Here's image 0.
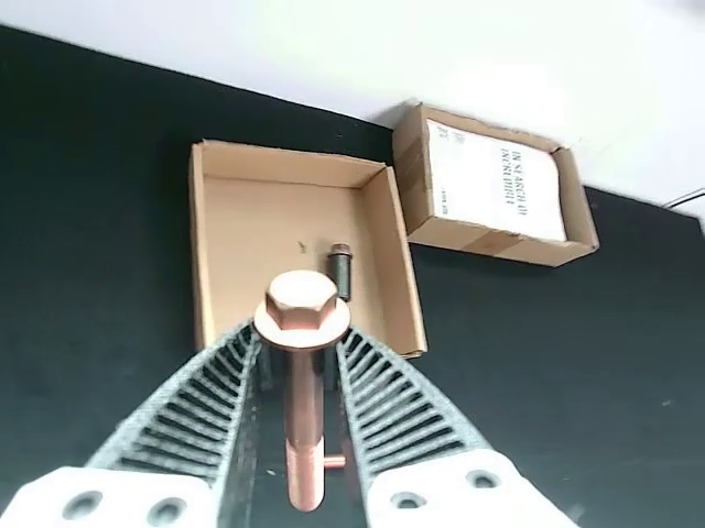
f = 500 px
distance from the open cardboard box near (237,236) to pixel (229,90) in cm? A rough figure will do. 16 cm
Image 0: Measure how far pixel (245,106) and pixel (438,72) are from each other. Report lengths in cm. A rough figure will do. 20 cm
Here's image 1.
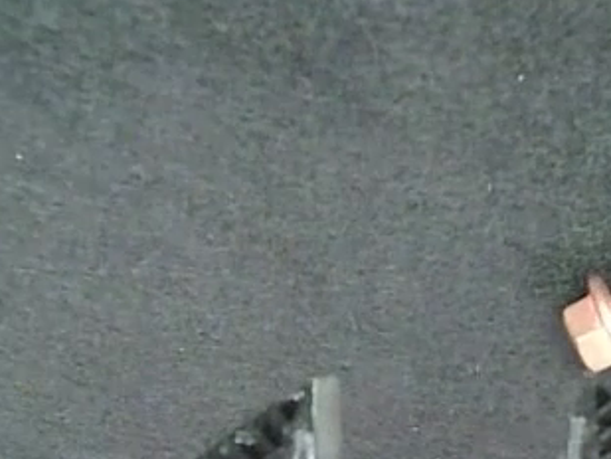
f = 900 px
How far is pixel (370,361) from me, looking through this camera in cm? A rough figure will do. 18 cm
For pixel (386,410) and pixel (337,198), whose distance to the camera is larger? pixel (386,410)
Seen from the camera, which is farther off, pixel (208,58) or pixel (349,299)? pixel (349,299)
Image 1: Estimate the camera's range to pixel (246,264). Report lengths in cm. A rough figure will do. 17 cm
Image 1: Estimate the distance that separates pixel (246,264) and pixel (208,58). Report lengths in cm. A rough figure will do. 4 cm
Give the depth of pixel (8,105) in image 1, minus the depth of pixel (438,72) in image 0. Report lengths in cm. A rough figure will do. -35 cm
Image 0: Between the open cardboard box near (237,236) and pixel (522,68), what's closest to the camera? the open cardboard box near (237,236)
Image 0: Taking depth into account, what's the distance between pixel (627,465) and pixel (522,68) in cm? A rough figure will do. 43 cm
